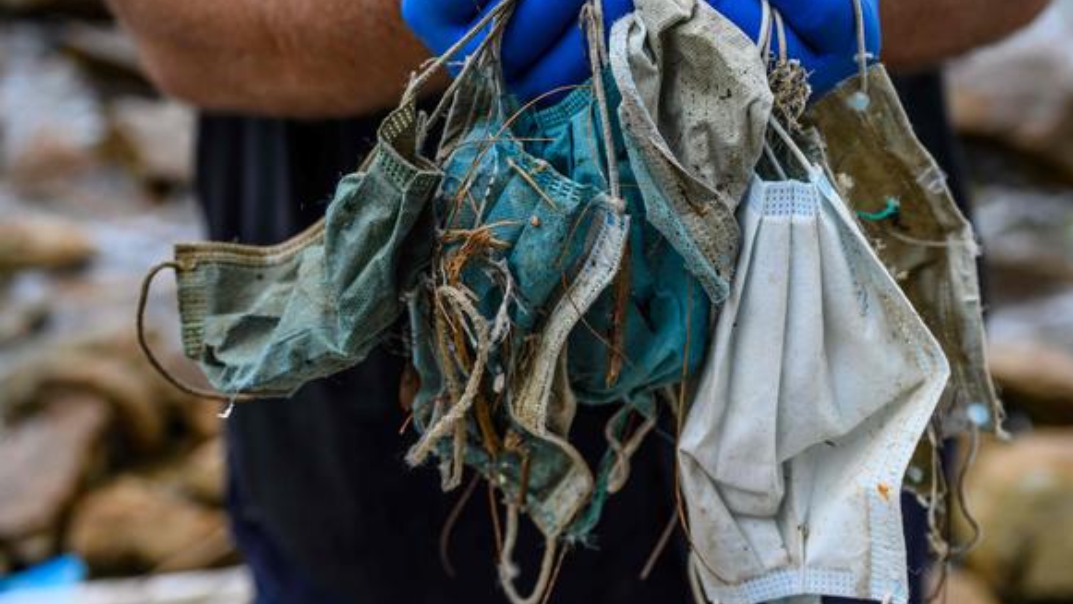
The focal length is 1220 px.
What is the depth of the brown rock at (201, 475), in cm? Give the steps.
Edges: (212, 437), (212, 505)
True size ≈ 19.2 cm
Size in pixels = 505 - 437 = 68 px
Distance from the camera = focal length * true size / size in pixels = 1220 * 19.2 / 68 = 344.5 cm
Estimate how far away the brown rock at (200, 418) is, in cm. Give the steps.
Edges: (178, 408), (221, 408)
True size ≈ 13.3 cm
Size in pixels = 221 - 178 = 43 px
Distance from the camera = focal length * true size / size in pixels = 1220 * 13.3 / 43 = 377.3 cm
